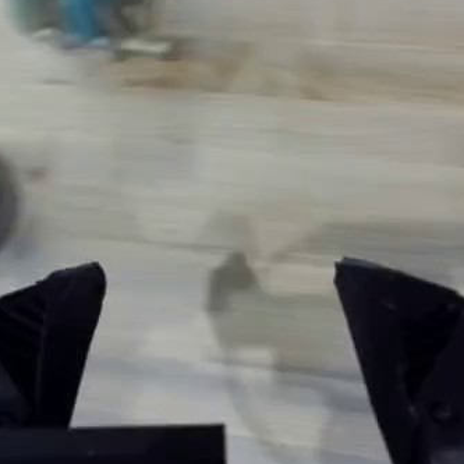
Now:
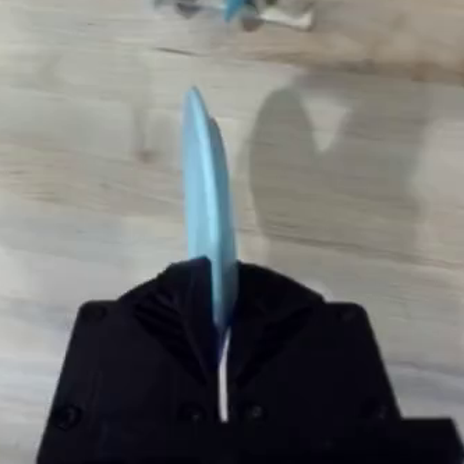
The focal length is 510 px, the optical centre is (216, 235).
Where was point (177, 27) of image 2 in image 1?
[59, 61]
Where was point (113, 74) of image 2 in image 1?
[3, 104]
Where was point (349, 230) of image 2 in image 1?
[216, 234]
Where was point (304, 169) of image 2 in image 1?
[172, 178]
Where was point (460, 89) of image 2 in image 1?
[302, 101]
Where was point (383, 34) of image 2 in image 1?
[232, 59]
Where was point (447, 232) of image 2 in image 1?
[307, 230]
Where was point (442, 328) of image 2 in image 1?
[313, 329]
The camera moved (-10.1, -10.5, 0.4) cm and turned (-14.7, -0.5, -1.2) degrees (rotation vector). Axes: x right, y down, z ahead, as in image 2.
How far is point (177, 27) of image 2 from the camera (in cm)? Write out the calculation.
In image 1: (59, 61)
Lens distortion: small
Corrected for the turn = (59, 61) rotated by (14.7, 0.5, 1.2) degrees = (49, -106)
Shift in y = -106 - 27 = -133 px
Pixels from centre = -106 - 235 = -341 px
Depth = (focal length × move down - pixels from centre × move ahead) / shift = (510 × (-10.5) - (-341) × 0.4) / (-133) = (-5355 - (-136.4)) / (-133) = -5218.6 / (-133) = 39.2 cm
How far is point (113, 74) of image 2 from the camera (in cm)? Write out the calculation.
In image 1: (3, 104)
Lens distortion: small
Corrected for the turn = (3, 104) rotated by (14.7, 0.5, 1.2) degrees = (-10, -53)
Shift in y = -53 - 74 = -127 px
Pixels from centre = -53 - 235 = -288 px
Depth = (focal length × move down - pixels from centre × move ahead) / shift = (510 × (-10.5) - (-288) × 0.4) / (-127) = (-5355 - (-115.2)) / (-127) = -5239.8 / (-127) = 41.3 cm
